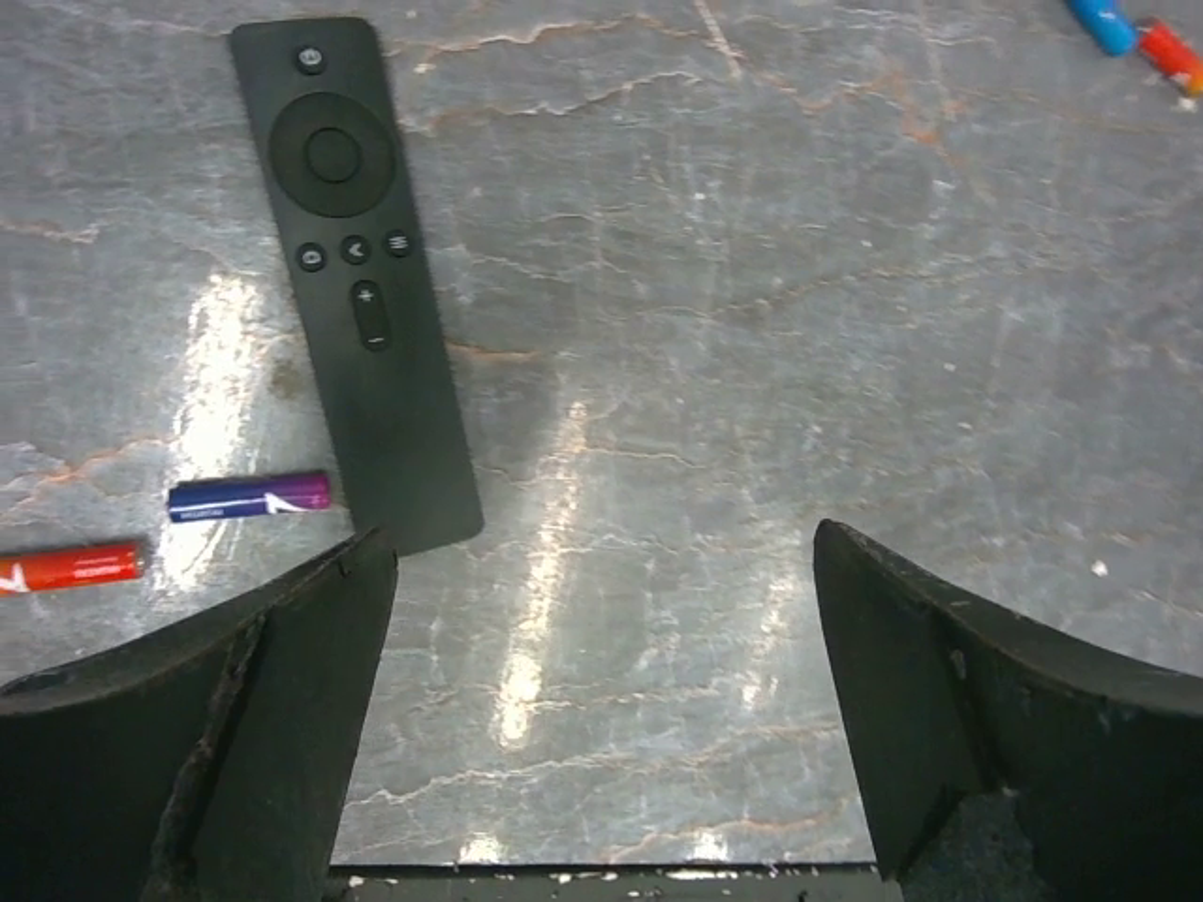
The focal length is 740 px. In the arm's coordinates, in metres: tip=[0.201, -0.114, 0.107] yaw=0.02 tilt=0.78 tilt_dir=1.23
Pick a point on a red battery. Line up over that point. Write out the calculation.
Red battery: at (72, 566)
Going straight down, the gripper lands at: (505, 469)
Error right in the image ≈ -0.122 m
Error up in the image ≈ -0.019 m
Image right, in the arm's axes = (cos(yaw), sin(yaw)) = (cos(0.02), sin(0.02)) = (1.000, 0.020)
Image up, in the arm's axes = (-sin(yaw), cos(yaw)) = (-0.020, 1.000)
Move = error right * image right + error up * image up = -0.122 * (1.000, 0.020) + (-0.019) * (-0.020, 1.000) = (-0.122, -0.021) m
New position = tip + move = (0.201, -0.114) + (-0.122, -0.021) = (0.079, -0.135) m
Length of the move = sqrt((-0.122)^2 + (-0.021)^2) = 0.124 m
Lined up before moving (within 0.02 m)? 0.124 >= 0.02, so no
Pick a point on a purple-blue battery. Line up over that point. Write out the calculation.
Purple-blue battery: at (249, 497)
Going straight down, the gripper lands at: (505, 469)
Error right in the image ≈ -0.076 m
Error up in the image ≈ -0.002 m
Image right, in the arm's axes = (cos(yaw), sin(yaw)) = (cos(0.02), sin(0.02)) = (1.000, 0.020)
Image up, in the arm's axes = (-sin(yaw), cos(yaw)) = (-0.020, 1.000)
Move = error right * image right + error up * image up = -0.076 * (1.000, 0.020) + (-0.002) * (-0.020, 1.000) = (-0.076, -0.004) m
New position = tip + move = (0.201, -0.114) + (-0.076, -0.004) = (0.125, -0.118) m
Length of the move = sqrt((-0.076)^2 + (-0.004)^2) = 0.076 m
Lined up before moving (within 0.02 m)? 0.076 >= 0.02, so no
